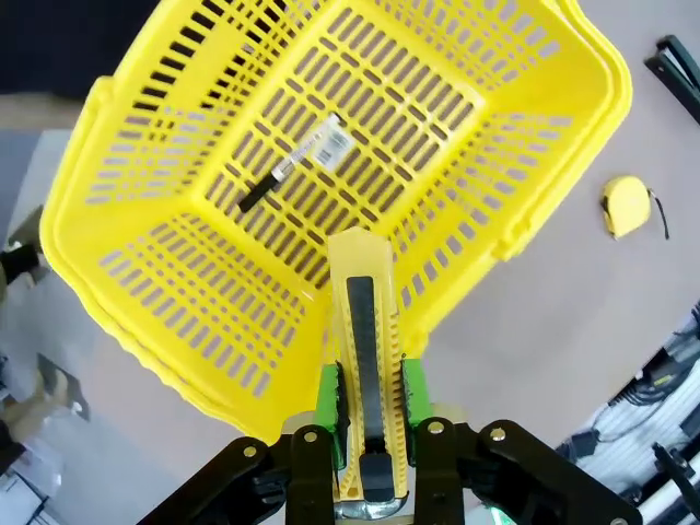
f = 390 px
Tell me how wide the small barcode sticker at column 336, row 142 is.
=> 0.042m
